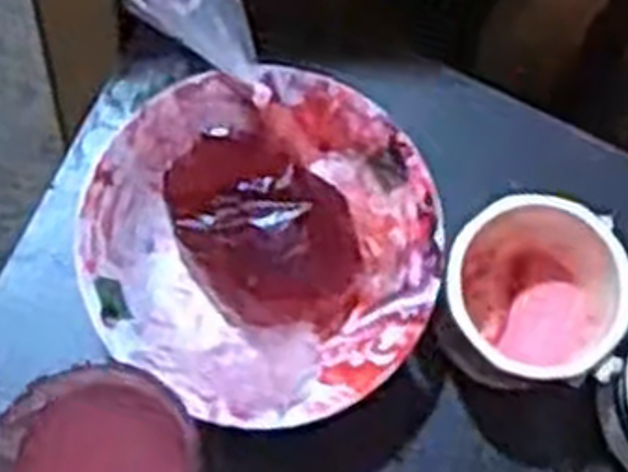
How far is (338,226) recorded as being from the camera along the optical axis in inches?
23.88

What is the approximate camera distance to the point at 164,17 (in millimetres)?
595

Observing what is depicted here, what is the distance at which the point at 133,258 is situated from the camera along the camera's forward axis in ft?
2.016

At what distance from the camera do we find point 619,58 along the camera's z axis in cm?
98.2

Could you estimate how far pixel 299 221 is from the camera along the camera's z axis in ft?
1.971

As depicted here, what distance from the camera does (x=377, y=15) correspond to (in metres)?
0.923

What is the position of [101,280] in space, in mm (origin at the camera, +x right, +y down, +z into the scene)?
(-91, 19, 593)

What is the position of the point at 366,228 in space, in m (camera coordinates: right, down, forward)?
(0.024, -0.003, 0.626)

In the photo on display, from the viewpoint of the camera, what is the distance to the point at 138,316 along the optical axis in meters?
0.603

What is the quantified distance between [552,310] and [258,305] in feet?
0.442

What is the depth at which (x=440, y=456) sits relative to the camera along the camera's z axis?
634mm

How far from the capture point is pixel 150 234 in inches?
24.66

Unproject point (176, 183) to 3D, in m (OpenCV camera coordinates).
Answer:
(-0.061, -0.023, 0.615)
